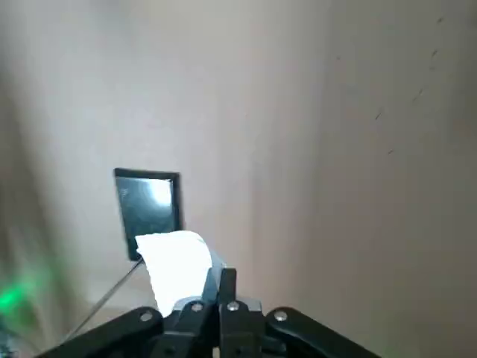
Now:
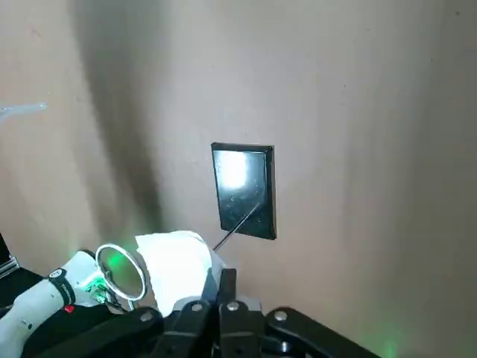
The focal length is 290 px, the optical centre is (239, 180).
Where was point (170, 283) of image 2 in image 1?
moved
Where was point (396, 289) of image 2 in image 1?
[303, 310]
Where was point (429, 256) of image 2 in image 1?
[329, 277]
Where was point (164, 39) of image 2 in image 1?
[55, 52]
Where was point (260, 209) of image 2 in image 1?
hidden
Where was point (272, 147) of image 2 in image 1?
[178, 174]
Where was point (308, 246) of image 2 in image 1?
hidden
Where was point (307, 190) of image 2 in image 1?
[215, 217]
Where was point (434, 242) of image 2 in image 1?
[332, 264]
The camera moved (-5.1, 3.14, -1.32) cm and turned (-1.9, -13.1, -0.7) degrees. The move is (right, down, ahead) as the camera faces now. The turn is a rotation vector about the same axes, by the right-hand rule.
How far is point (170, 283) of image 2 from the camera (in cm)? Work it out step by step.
Same point in image 1: it moved, so can't triangulate
Depth by eye ≈ 16.7 cm
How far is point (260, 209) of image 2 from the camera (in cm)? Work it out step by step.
Same point in image 1: hidden, so can't triangulate
Depth by eye ≈ 60.4 cm
